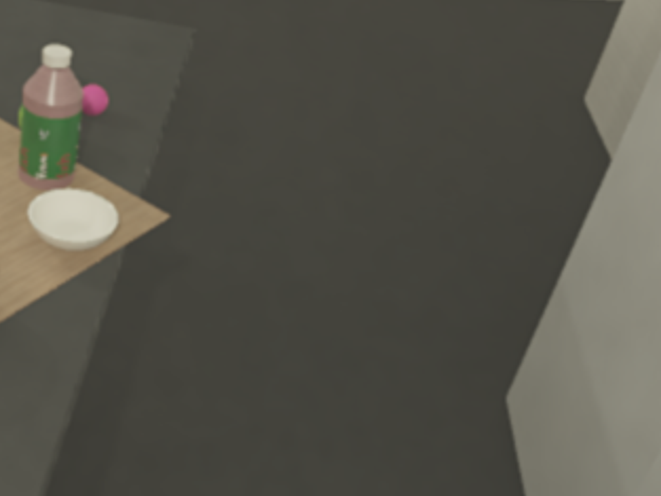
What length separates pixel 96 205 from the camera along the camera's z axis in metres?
1.066

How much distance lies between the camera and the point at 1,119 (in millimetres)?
1208

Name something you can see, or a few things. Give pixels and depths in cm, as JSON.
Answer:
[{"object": "bottle", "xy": [49, 123], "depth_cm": 105.1}, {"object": "bowl", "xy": [72, 218], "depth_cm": 106.3}]

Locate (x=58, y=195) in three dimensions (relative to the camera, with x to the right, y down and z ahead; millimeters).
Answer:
(-296, -56, 1056)

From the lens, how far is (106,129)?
124.5cm

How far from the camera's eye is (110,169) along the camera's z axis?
1.172m

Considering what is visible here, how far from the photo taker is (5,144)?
3.806ft

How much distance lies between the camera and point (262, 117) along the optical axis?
2.912m

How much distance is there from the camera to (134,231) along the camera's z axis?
1.081 m

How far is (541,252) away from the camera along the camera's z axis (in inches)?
104.27
